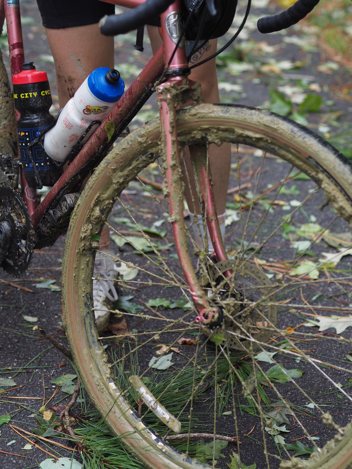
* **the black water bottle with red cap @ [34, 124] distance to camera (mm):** 1248
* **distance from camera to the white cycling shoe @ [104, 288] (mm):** 1473
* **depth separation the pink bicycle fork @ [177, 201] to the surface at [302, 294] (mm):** 559
